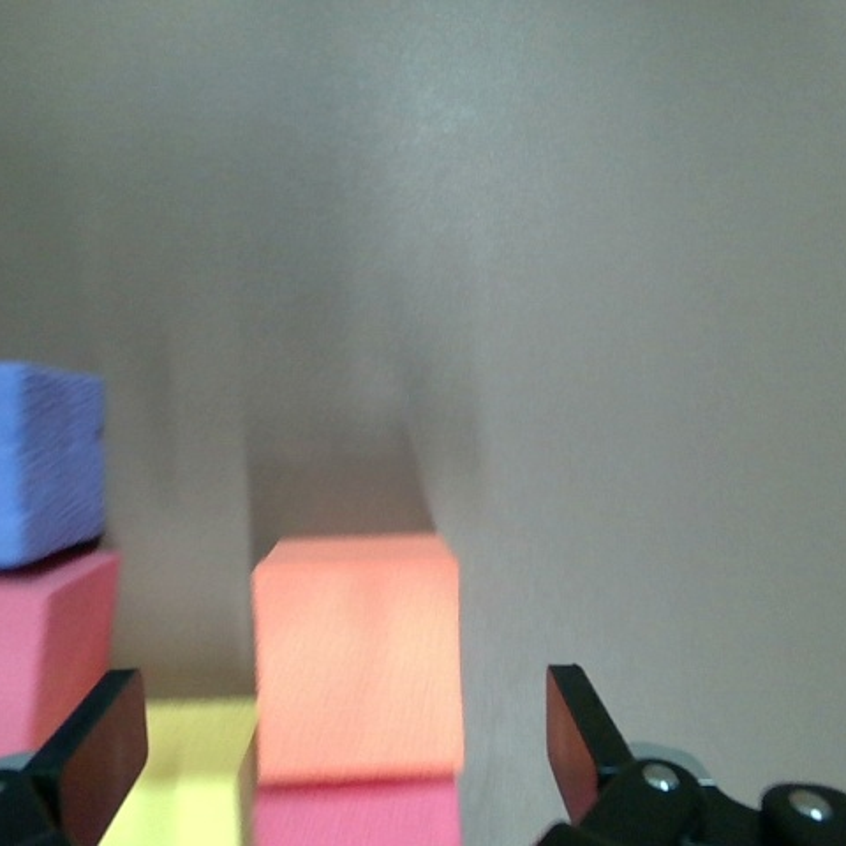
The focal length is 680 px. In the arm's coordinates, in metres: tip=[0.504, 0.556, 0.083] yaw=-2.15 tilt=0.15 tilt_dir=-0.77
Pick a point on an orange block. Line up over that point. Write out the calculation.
Orange block: at (355, 612)
Spot straight below the gripper: (349, 646)
Offset right in the image: about 0.002 m
Offset up in the image: about 0.010 m
Image right, in the arm's axes = (cos(yaw), sin(yaw)) = (cos(-2.15), sin(-2.15)) = (-0.547, -0.837)
Image up, in the arm's axes = (-sin(yaw), cos(yaw)) = (0.837, -0.547)
Move = offset right * image right + offset up * image up = 0.002 * (-0.547, -0.837) + 0.010 * (0.837, -0.547) = (0.007, -0.007) m
Goal = tip + move = (0.504, 0.556) + (0.007, -0.007) = (0.511, 0.549) m
Length of the move = sqrt(0.007^2 + (-0.007)^2) = 0.010 m
Lined up before moving (within 0.02 m)? 0.010 < 0.02, so yes
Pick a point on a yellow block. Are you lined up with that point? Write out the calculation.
Yellow block: at (189, 797)
Spot straight below the gripper: (349, 646)
Offset right in the image: about -0.045 m
Offset up in the image: about -0.043 m
Image right, in the arm's axes = (cos(yaw), sin(yaw)) = (cos(-2.15), sin(-2.15)) = (-0.547, -0.837)
Image up, in the arm's axes = (-sin(yaw), cos(yaw)) = (0.837, -0.547)
Move = offset right * image right + offset up * image up = -0.045 * (-0.547, -0.837) + (-0.043) * (0.837, -0.547) = (-0.011, 0.061) m
Goal = tip + move = (0.504, 0.556) + (-0.011, 0.061) = (0.493, 0.617) m
Length of the move = sqrt((-0.011)^2 + 0.061^2) = 0.062 m
Lined up (within 0.02 m)? 0.062 >= 0.02, so no
